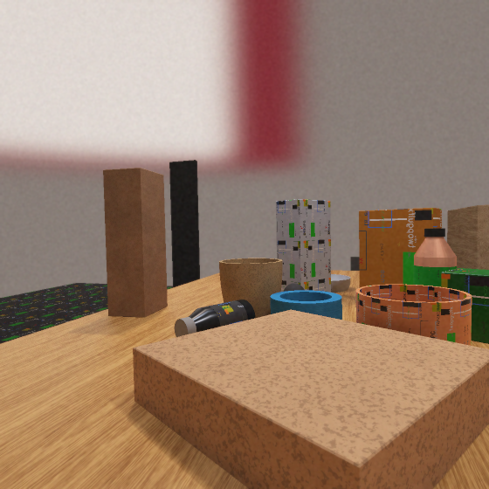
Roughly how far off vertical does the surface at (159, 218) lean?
0°.
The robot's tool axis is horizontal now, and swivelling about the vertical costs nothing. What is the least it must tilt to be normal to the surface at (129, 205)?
0°.
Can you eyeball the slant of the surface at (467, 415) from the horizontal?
90°.
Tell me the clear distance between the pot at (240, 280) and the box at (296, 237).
9cm.
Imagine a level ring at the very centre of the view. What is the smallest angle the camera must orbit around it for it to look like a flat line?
3°.
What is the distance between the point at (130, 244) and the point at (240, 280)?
21cm.
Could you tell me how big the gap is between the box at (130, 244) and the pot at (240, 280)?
13cm.
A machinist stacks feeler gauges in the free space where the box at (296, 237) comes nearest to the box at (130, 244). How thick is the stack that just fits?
23cm.
